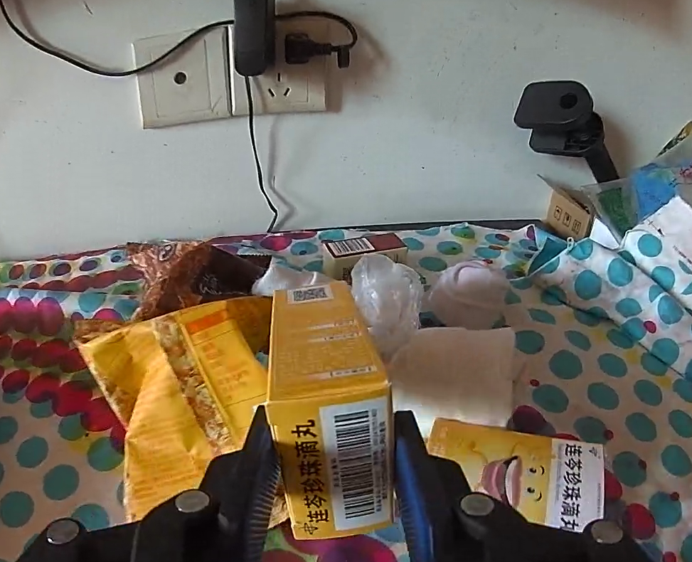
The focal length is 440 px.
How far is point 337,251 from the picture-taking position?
0.337 meters

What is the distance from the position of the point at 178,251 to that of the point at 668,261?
0.393 meters

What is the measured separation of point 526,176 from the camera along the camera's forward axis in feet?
1.479

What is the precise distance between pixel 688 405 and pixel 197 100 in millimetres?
463

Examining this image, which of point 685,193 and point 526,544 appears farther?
point 685,193

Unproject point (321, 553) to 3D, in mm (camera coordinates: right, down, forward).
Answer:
(-10, 122, 169)

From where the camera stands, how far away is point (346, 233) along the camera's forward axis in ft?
1.388

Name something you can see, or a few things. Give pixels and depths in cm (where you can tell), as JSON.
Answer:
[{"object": "black clamp mount", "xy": [559, 111], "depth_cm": 34.3}, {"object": "wall socket", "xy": [235, 79]}, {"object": "black adapter", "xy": [253, 33], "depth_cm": 28.9}]

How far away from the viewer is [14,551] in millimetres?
144

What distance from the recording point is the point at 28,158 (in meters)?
0.346

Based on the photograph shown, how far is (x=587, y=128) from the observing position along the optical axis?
1.165 feet

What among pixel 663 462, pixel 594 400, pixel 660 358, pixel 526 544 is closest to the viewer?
pixel 526 544

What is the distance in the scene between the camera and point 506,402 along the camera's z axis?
0.191 m

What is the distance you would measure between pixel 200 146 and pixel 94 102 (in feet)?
0.381

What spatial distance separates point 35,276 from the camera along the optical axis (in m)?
0.360

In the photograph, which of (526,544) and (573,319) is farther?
(573,319)

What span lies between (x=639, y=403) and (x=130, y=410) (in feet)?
1.012

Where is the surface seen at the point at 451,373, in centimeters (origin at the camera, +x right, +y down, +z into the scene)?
(4.9, 4.3, 19.7)
